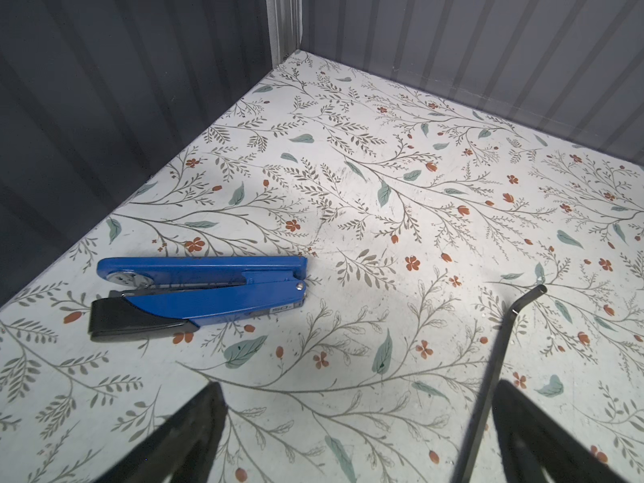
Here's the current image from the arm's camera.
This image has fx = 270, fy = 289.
Q: how far are the fingertips from the blue stapler (millimeters)? A rough figure will do. Answer in JSON.
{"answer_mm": 166}
